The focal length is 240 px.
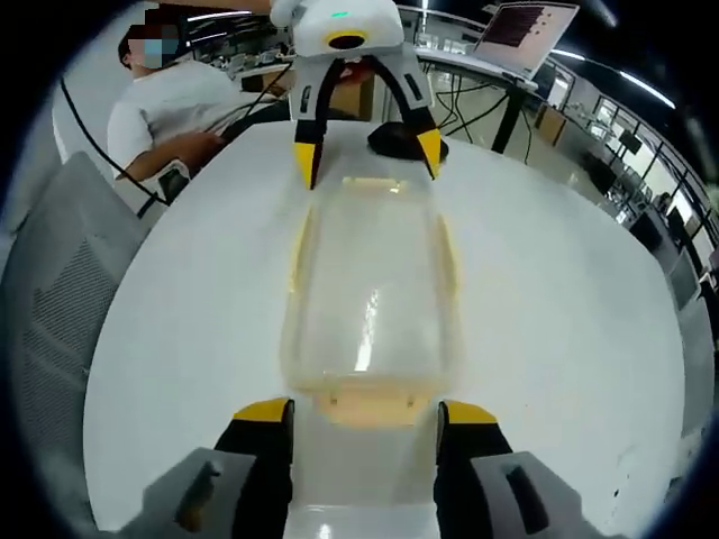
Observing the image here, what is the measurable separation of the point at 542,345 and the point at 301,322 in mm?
186

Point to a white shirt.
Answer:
[169,107]

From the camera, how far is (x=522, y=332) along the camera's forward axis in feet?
0.498

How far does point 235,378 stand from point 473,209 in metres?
0.258

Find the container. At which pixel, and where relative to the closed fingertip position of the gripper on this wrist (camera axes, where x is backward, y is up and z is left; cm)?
[371,286], offset (-3.8, 5.6, 0.4)

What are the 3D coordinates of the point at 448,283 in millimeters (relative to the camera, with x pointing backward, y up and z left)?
(-170, 3, -66)

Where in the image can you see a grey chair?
(62, 303)

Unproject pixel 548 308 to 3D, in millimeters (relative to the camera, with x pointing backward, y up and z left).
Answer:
(-163, -18, -168)

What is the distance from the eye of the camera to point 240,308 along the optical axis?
0.152 metres

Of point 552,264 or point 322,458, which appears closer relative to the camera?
point 322,458

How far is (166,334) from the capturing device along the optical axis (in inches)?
5.38

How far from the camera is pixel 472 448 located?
0.063 meters

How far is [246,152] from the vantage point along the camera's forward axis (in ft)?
0.872

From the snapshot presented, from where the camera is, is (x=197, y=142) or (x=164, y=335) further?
(x=197, y=142)

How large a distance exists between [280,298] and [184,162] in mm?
564

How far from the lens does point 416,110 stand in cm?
15.9

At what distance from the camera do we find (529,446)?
0.108 metres

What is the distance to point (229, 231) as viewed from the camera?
18.8 centimetres

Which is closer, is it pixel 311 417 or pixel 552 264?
pixel 311 417

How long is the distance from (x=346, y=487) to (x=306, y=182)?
0.821 ft

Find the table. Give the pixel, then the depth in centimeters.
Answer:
(562,326), 15.5 centimeters
